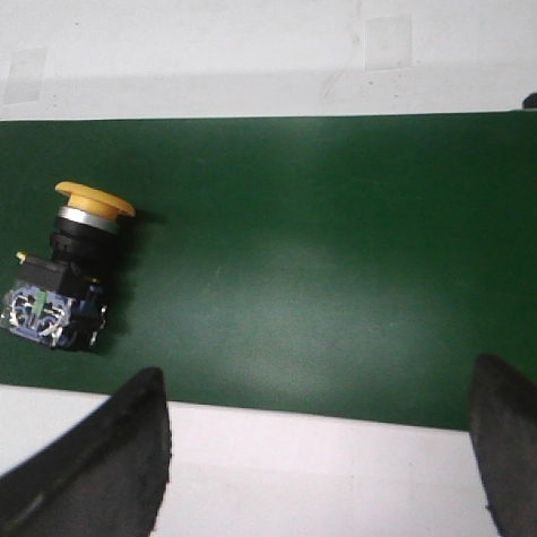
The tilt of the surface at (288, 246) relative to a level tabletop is 0 degrees.
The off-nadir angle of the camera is 22 degrees.
